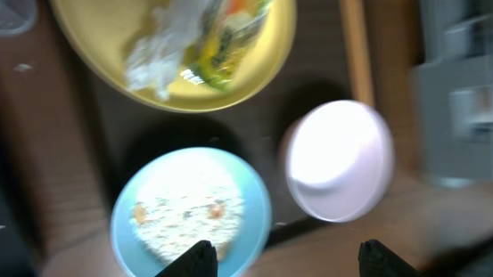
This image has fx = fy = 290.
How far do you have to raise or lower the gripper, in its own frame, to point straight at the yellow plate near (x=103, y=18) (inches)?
2.7 inches up
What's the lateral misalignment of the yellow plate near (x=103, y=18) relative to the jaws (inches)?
5.5 inches to the left
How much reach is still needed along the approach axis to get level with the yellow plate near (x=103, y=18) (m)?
0.175 metres
